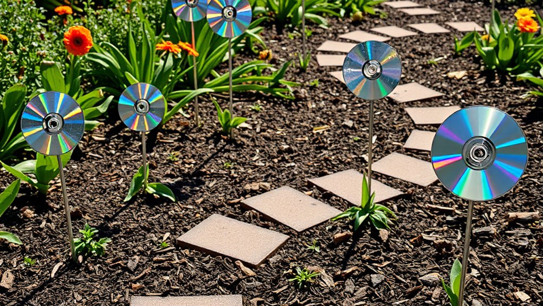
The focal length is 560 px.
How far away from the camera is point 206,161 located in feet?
11.0

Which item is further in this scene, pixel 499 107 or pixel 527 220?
pixel 499 107

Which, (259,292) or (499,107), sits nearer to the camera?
(259,292)

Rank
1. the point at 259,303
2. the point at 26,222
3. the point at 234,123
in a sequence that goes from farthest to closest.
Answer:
the point at 234,123, the point at 26,222, the point at 259,303

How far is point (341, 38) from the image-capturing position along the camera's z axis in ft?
18.2

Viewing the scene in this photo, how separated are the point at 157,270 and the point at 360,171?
143 centimetres

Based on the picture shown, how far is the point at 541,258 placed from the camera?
7.92ft

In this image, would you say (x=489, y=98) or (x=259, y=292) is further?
(x=489, y=98)

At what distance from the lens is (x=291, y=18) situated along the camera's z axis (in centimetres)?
562

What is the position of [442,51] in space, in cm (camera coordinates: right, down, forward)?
(159, -94, 518)

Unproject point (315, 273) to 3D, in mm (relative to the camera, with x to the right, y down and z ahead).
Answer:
(186, 509, 2352)

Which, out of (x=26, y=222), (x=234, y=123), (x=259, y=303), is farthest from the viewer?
(x=234, y=123)

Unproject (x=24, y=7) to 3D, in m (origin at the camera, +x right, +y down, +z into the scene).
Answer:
(-1.79, -1.05, 4.02)

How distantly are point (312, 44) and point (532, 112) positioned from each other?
2211mm

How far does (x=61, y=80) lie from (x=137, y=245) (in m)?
1.28

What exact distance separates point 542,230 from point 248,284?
4.66 ft

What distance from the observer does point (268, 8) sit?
18.5 feet

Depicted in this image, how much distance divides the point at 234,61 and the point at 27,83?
1742 mm

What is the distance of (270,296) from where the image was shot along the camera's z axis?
2.24 m

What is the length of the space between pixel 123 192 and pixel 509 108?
106 inches

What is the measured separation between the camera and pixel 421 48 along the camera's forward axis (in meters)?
5.30

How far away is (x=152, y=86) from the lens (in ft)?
8.70

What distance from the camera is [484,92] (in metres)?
4.23
